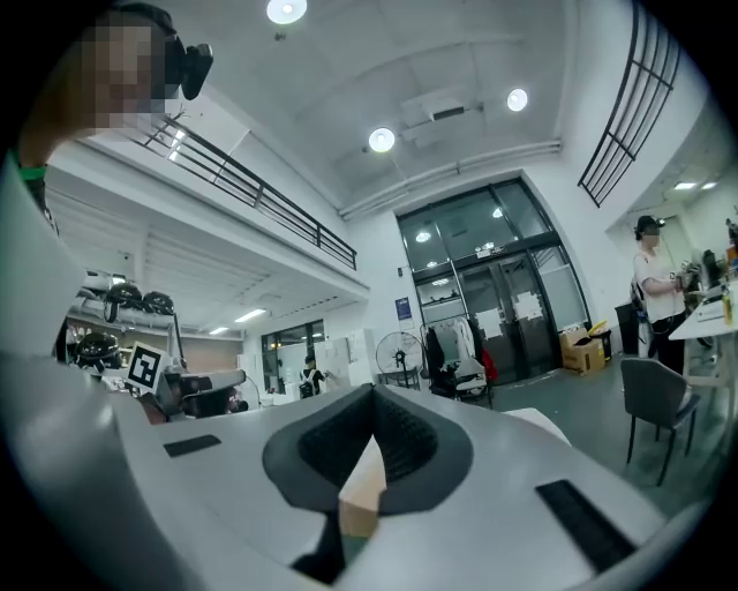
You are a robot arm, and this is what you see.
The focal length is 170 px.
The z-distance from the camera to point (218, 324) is 3.95 metres.
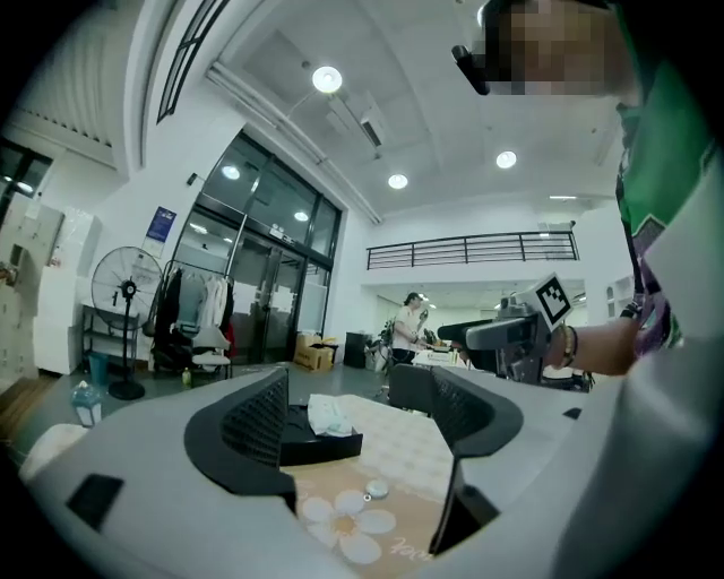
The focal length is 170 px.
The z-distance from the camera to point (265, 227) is 3.16 metres.
